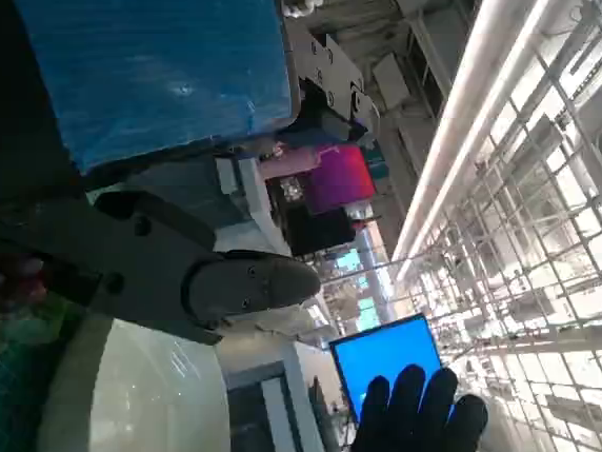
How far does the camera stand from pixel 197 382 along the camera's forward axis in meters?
0.437

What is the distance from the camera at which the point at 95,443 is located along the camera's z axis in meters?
0.306

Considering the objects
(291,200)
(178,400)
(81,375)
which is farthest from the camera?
(291,200)

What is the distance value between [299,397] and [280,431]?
11.0 centimetres

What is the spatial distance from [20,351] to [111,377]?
9.7 cm

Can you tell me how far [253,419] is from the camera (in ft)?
4.560

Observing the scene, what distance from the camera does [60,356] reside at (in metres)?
0.305

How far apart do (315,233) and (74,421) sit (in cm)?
183.8

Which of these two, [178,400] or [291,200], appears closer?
[178,400]

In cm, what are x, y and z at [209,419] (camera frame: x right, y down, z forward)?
(-9.6, 20.4, 43.5)

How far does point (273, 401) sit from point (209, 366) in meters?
0.891

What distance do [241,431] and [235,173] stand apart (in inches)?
39.24

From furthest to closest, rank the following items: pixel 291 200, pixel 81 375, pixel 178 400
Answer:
pixel 291 200
pixel 178 400
pixel 81 375

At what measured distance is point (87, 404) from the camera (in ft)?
0.773

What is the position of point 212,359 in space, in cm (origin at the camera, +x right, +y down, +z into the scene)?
(-9.6, 14.4, 44.6)

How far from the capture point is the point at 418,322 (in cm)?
138.3

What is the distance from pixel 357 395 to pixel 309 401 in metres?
0.178

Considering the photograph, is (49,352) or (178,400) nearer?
(49,352)

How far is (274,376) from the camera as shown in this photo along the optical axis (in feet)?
4.209

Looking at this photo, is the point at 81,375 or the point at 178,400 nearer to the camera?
the point at 81,375

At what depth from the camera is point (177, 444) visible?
0.411m

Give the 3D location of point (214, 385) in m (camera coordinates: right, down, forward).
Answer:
(-0.093, 0.171, 0.445)

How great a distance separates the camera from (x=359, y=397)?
4.372ft
